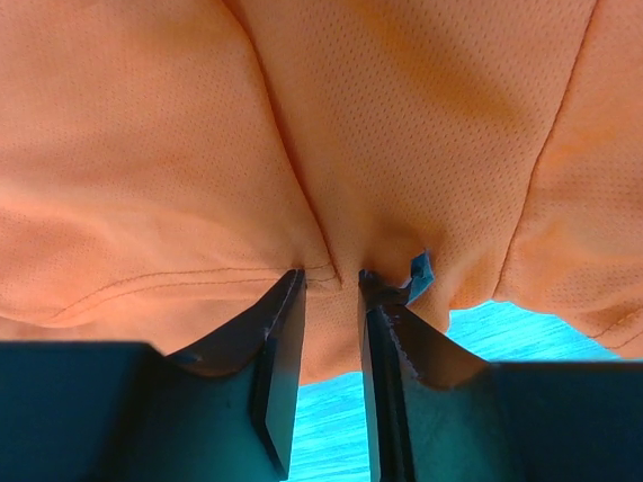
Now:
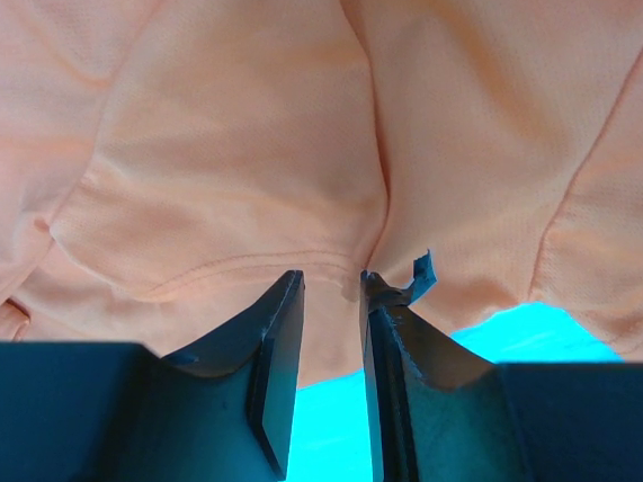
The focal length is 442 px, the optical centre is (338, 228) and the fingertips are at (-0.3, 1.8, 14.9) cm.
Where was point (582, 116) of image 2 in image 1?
[535, 81]
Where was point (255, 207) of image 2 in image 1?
[153, 221]
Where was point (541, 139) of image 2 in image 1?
[482, 113]
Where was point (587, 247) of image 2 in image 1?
[561, 245]
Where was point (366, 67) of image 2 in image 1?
[246, 43]
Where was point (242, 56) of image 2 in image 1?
[92, 41]
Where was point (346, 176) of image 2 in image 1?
[250, 180]
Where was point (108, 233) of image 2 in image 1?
out of view
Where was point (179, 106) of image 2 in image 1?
[29, 105]
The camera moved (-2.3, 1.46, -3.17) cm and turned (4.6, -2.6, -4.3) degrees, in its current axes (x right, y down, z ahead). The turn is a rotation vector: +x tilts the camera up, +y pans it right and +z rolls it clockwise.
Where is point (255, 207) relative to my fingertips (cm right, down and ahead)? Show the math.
In image 1: (153, 221)
Lens distortion: small
Corrected for the turn = (153, 221) rotated by (-4.6, 2.6, 4.3) degrees = (176, 243)
Disparity in x = 176 - 255 = -79 px
Pixels from centre = 176 - 338 = -162 px
Depth = (focal length * move right - pixels from centre * move ahead) / disparity = (442 * (-2.3) - (-162) * (-3.17)) / (-79) = (-1016.6 - 513.54) / (-79) = -1530.14 / (-79) = 19.4 cm
Right of the camera = (x - centre x) * depth / focal length = (255 - 338) * 19.4 / 442 = -3.6 cm
Down from the camera = (y - centre y) * depth / focal length = (207 - 228) * 19.4 / 442 = -0.9 cm
From the fingertips = (right, down, depth) - fingertips = (-3.6, -0.9, 19.4) - (-0.3, 1.8, 14.9) = (-3.3, -2.7, 4.5) cm
If I closed now, would that point be between the fingertips? no
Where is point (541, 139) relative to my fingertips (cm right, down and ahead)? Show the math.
In image 1: (482, 113)
Lens distortion: small
Corrected for the turn = (482, 113) rotated by (-4.6, 2.6, 4.3) degrees = (509, 160)
Disparity in x = 509 - 541 = -32 px
Pixels from centre = 509 - 338 = 171 px
Depth = (focal length * move right - pixels from centre * move ahead) / disparity = (442 * (-2.3) - 171 * (-3.17)) / (-32) = (-1016.6 - (-542.07)) / (-32) = -474.53 / (-32) = 14.8 cm
Right of the camera = (x - centre x) * depth / focal length = (541 - 338) * 14.8 / 442 = 6.8 cm
Down from the camera = (y - centre y) * depth / focal length = (139 - 228) * 14.8 / 442 = -3.0 cm
From the fingertips = (right, down, depth) - fingertips = (6.8, -3.0, 14.8) - (-0.3, 1.8, 14.9) = (7.1, -4.8, -0.1) cm
If I closed now, would that point be between the fingertips? no
